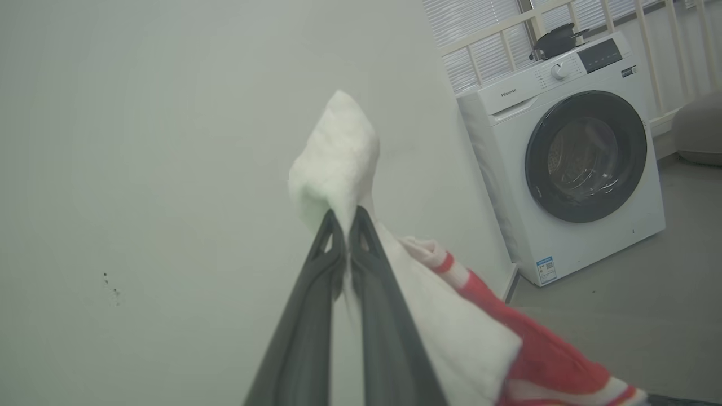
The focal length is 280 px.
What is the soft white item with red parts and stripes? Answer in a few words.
A piece of cloth or clothing
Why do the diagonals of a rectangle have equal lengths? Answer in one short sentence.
Each diagonal is the hypotenuse of a right triangle with the same two side lengths.
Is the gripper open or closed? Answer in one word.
Closed
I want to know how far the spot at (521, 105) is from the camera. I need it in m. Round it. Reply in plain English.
It's about 0.82 m away.
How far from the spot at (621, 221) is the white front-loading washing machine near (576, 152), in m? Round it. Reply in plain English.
roughly 0.30 m
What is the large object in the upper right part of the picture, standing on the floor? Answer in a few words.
A white washing machine
